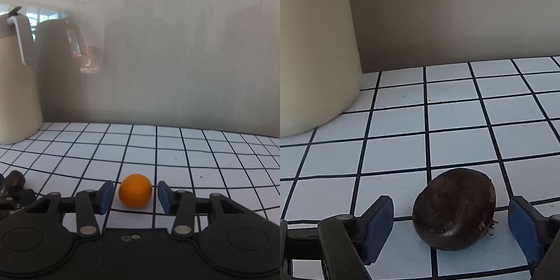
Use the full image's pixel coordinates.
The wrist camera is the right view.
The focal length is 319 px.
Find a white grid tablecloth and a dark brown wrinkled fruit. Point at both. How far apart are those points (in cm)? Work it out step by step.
White grid tablecloth: pixel (451, 109), depth ~ 26.0 cm
Dark brown wrinkled fruit: pixel (453, 209), depth ~ 14.1 cm
Difference in the image plane ~ 5.1 cm
Depth difference = 26.0 - 14.1 = 11.9 cm
Distance = sqrt(difference in the image plane**2 + depth difference**2) = sqrt(5.1**2 + 11.9**2) = 12.9 cm
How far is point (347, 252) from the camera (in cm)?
7.8
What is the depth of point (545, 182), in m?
0.186
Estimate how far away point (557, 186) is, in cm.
18.3
